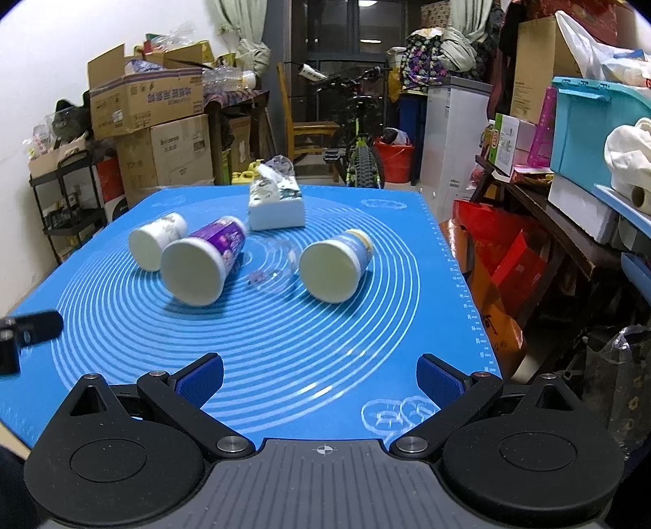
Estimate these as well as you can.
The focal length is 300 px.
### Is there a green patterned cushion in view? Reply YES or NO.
NO

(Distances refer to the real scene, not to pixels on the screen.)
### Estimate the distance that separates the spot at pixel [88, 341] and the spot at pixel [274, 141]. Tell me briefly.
It's about 215.3cm.

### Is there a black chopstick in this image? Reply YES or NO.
NO

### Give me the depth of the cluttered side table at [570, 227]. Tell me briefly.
That's 52.4cm.

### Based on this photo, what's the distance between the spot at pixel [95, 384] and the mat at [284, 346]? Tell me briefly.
Roughly 21.7cm.

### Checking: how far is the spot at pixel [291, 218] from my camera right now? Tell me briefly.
I'd say 47.7cm.

